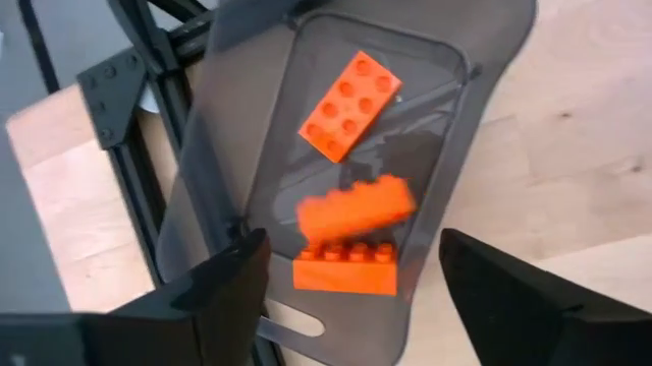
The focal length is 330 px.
### How far is the studded orange block at (365, 86) from the end effector fingertips in inches?
4.4 inches from the fingertips.

